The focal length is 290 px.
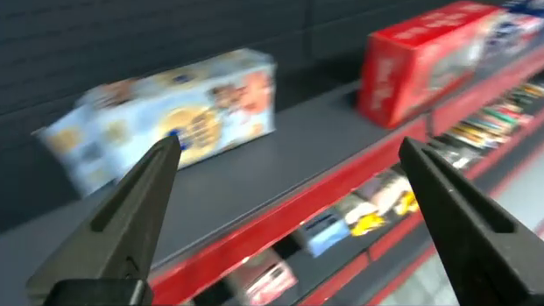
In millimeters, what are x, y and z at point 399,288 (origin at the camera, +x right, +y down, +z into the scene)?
(494, 522, 1106)

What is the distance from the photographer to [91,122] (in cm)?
28.4

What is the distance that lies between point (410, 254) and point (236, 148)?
38.46 inches

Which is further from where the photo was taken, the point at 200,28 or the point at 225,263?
the point at 200,28

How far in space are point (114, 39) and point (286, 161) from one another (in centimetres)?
31.0

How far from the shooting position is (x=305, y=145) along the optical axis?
38.7 cm

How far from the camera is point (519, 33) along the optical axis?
55.3 centimetres

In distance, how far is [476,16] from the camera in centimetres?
40.8

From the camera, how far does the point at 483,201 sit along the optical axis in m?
0.096

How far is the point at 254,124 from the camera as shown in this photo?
379 mm

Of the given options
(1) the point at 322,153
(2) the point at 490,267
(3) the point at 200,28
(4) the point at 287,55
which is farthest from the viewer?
(4) the point at 287,55

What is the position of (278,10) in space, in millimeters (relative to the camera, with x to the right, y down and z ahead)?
(12, -267, 549)

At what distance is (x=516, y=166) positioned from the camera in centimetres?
137.8

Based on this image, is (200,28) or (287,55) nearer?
(200,28)

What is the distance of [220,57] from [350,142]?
20.3cm

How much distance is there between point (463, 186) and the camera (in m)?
0.103

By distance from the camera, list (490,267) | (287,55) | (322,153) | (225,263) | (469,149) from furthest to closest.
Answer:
(469,149) → (287,55) → (322,153) → (225,263) → (490,267)

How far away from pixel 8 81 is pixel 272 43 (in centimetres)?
41.9

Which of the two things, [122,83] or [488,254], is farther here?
[122,83]

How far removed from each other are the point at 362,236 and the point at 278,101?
447 millimetres

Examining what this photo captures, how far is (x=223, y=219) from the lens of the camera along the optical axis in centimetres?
29.9

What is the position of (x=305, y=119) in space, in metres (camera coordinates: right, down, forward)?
(0.050, -0.050, 0.438)

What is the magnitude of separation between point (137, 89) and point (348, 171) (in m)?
0.256
